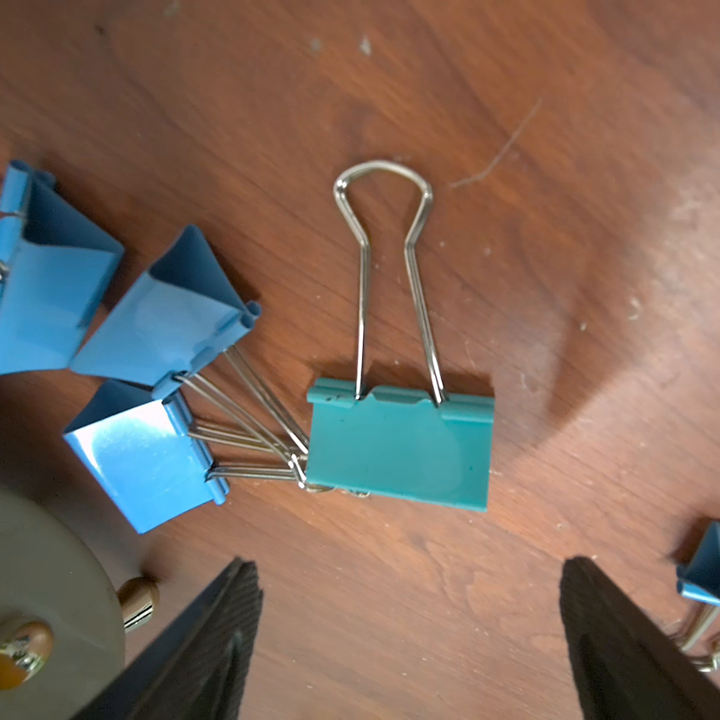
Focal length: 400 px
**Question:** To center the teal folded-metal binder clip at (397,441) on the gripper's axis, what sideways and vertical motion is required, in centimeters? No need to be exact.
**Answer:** Left 1 cm / up 2 cm

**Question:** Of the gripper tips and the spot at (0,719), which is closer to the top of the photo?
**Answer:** The gripper tips

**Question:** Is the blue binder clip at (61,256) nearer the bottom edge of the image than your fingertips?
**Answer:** No

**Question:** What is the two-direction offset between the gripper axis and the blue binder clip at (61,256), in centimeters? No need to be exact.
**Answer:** Left 8 cm / up 6 cm

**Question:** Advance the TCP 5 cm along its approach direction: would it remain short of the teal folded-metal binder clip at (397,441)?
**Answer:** No

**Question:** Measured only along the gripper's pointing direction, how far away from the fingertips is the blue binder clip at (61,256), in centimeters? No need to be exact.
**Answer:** ~3 cm

